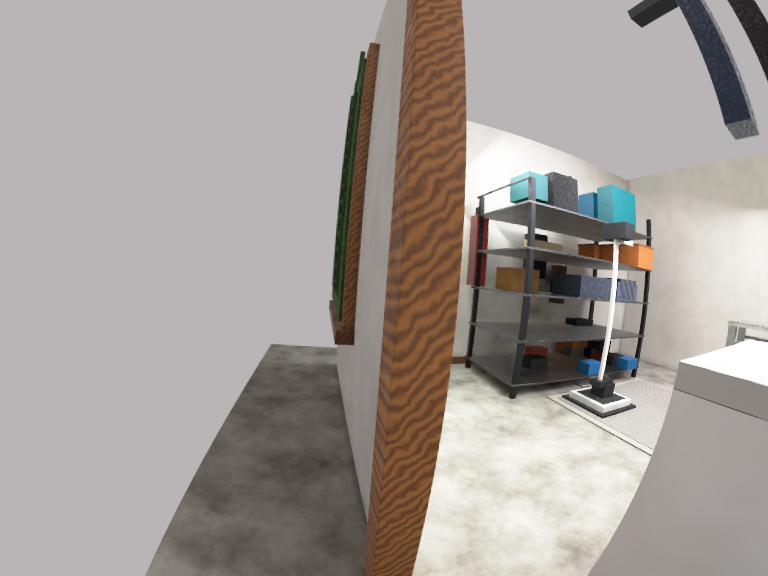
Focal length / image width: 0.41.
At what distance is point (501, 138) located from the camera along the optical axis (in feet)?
11.574

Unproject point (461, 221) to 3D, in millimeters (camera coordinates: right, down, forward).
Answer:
(162, -139, 629)

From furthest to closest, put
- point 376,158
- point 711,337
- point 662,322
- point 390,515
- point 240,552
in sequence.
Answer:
point 662,322
point 711,337
point 376,158
point 240,552
point 390,515

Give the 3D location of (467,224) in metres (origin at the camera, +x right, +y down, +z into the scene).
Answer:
(0.974, -0.740, 3.505)

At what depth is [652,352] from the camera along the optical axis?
11.527ft

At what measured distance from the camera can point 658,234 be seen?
137.77 inches

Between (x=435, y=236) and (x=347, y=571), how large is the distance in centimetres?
112.7

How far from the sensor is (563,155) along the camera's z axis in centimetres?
374.4

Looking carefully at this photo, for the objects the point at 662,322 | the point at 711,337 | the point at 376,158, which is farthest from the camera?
the point at 662,322

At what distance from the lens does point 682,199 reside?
9.787 ft

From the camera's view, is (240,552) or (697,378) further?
(240,552)

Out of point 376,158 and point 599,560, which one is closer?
point 599,560

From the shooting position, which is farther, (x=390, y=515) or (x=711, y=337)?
(x=711, y=337)

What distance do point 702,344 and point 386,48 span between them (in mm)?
4981

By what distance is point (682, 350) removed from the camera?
2.960 meters

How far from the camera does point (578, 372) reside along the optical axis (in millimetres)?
2805

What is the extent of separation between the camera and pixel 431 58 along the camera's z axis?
59.0cm

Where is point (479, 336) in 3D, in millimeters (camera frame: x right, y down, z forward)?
(1157, 588, 3637)

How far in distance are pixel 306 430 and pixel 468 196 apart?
299.7 centimetres

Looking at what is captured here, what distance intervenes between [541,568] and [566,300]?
12.584ft

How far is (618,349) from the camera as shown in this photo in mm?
4231

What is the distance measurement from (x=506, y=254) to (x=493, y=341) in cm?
113.0

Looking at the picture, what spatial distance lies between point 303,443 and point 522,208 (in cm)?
261.4
